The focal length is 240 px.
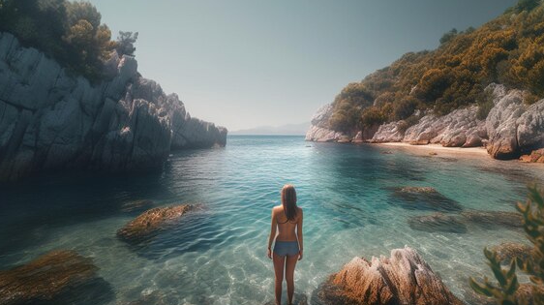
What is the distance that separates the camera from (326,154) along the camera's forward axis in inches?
1933

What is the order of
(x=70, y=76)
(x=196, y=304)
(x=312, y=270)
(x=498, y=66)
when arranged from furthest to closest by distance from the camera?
(x=498, y=66) → (x=70, y=76) → (x=312, y=270) → (x=196, y=304)

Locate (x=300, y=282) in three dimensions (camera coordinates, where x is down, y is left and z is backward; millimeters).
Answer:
(4388, -992, -8181)

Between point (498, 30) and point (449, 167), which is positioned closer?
point (449, 167)

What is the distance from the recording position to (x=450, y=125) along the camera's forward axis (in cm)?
5147

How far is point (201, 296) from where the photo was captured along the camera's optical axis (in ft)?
24.9

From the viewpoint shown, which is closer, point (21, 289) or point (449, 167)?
point (21, 289)

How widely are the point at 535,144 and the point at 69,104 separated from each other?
56.3 metres

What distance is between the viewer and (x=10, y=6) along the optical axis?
23.2 m

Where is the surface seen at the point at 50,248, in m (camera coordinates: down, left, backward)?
(4.18, 9.65, -10.91)

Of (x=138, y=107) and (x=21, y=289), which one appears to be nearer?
(x=21, y=289)

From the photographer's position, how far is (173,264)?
942 centimetres

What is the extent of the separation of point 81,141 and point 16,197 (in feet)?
31.7

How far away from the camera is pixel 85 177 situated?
85.5 ft

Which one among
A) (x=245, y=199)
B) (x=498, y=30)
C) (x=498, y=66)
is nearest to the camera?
(x=245, y=199)

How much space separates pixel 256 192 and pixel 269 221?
649cm

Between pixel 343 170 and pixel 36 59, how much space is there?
3500 centimetres

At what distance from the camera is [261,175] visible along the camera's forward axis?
91.3ft

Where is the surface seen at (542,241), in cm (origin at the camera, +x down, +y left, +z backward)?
(125, -380, -324)

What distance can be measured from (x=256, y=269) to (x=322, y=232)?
450 centimetres

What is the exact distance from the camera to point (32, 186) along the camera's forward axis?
22.0m

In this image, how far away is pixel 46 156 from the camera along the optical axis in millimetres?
24800

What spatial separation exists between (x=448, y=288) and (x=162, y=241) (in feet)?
37.2
